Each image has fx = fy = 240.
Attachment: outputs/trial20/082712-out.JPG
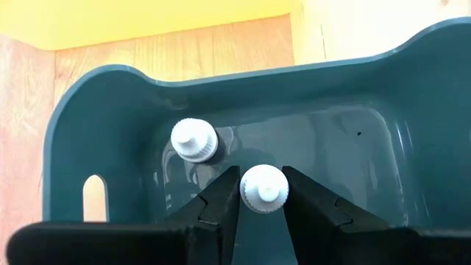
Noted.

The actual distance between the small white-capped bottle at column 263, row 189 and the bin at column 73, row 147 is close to 6.6 cm.
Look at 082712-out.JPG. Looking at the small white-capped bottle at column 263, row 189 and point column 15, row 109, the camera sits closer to the small white-capped bottle at column 263, row 189.
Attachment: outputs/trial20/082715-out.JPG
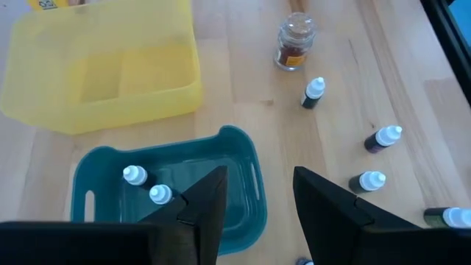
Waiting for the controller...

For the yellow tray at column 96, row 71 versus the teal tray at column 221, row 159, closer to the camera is the teal tray.
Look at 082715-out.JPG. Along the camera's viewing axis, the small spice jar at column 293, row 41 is 26.1 cm out.
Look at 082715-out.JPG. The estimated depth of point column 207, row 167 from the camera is 25.9 cm.
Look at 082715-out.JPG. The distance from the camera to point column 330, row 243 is 7.2 cm.
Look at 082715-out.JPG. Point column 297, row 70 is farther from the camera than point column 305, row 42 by 4.1 cm.
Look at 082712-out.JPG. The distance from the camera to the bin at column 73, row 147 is 8.1 cm.
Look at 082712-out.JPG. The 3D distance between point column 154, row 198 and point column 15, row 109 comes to 10.0 cm.
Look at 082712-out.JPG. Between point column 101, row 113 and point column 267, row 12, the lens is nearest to point column 101, row 113.
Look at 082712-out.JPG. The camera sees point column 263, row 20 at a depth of 14.1 cm.
